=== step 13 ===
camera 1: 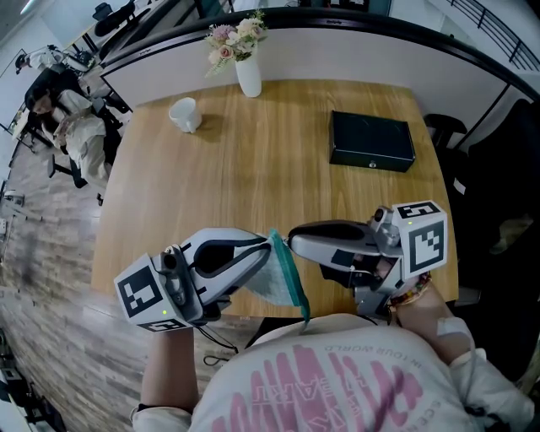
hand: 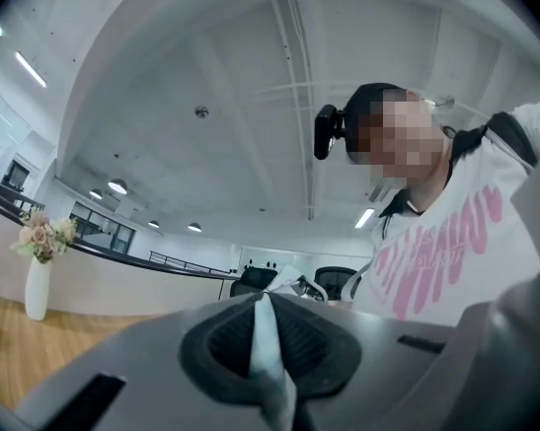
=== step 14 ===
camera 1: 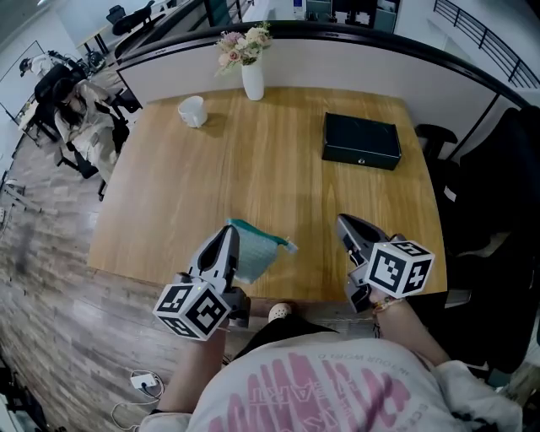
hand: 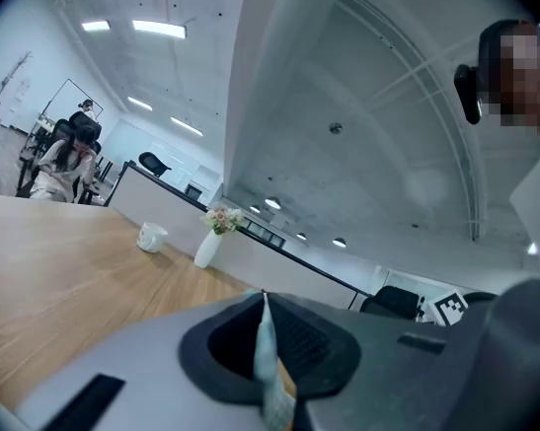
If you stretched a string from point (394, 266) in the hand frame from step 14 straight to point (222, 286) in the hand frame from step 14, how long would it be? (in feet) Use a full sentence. A straight line from point (394, 266) in the hand frame from step 14 to point (222, 286) in the hand frame from step 14 would be 20.1 feet long.
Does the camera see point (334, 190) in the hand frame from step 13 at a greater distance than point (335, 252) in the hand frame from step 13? Nope.
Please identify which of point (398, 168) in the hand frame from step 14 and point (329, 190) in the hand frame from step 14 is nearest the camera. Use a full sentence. Of point (398, 168) in the hand frame from step 14 and point (329, 190) in the hand frame from step 14, the shallower in depth is point (398, 168) in the hand frame from step 14.
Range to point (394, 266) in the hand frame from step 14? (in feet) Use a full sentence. The camera sees point (394, 266) in the hand frame from step 14 at a depth of 14.1 feet.
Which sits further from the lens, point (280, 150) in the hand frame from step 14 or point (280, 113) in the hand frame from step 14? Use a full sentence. Comparing how far point (280, 113) in the hand frame from step 14 and point (280, 150) in the hand frame from step 14 are from the camera, the farther is point (280, 150) in the hand frame from step 14.
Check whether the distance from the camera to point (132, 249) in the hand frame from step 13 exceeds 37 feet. Nope.
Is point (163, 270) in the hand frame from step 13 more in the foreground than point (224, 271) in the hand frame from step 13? Yep.
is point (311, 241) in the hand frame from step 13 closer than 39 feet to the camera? Yep.
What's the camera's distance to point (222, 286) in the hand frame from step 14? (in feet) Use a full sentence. The depth of point (222, 286) in the hand frame from step 14 is 1.8 feet.
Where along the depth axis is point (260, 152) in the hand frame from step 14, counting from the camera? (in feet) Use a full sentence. From the lens, point (260, 152) in the hand frame from step 14 is about 13.7 feet away.
